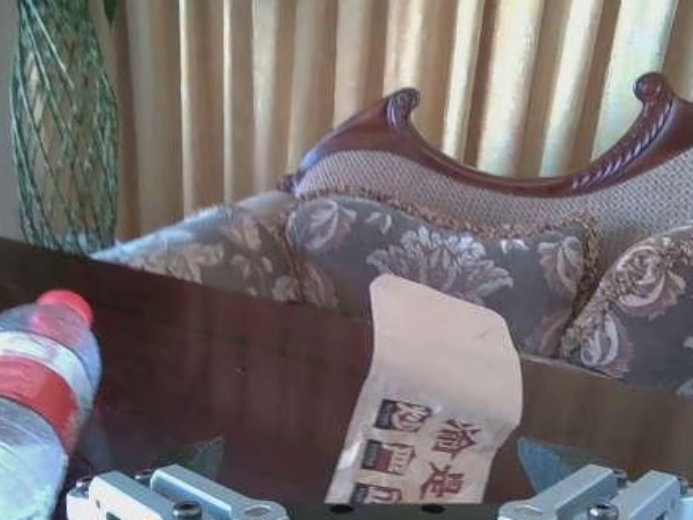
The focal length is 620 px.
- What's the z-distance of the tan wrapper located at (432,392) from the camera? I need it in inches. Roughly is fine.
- roughly 9 in
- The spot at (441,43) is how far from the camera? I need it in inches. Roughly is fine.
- roughly 81 in
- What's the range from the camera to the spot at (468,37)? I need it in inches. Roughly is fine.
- roughly 78 in
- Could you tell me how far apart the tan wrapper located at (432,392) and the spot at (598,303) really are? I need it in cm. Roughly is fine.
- roughly 113 cm
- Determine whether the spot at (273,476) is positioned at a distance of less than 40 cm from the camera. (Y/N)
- Y
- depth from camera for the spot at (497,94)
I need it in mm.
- roughly 2006 mm
